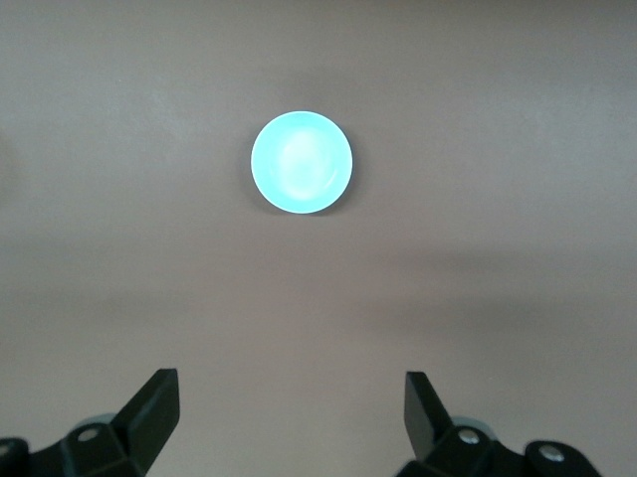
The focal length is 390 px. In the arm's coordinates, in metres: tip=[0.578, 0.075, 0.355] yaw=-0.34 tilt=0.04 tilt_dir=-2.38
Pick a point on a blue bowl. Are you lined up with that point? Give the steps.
Blue bowl: pixel (301, 163)
Where the gripper would land: (314, 245)
Offset right in the image ≈ -0.016 m
Offset up in the image ≈ 0.107 m
Image right, in the arm's axes = (cos(yaw), sin(yaw)) = (cos(-0.34), sin(-0.34)) = (0.943, -0.333)
Image up, in the arm's axes = (-sin(yaw), cos(yaw)) = (0.333, 0.943)
Move = offset right × image right + offset up × image up = -0.016 × (0.943, -0.333) + 0.107 × (0.333, 0.943) = (0.021, 0.106) m
Goal = tip + move = (0.578, 0.075) + (0.021, 0.106) = (0.599, 0.181) m
Distance to move = √(0.021² + 0.106²) = 0.108 m
Lined up (within 0.02 m)? 0.108 ≥ 0.02, so no
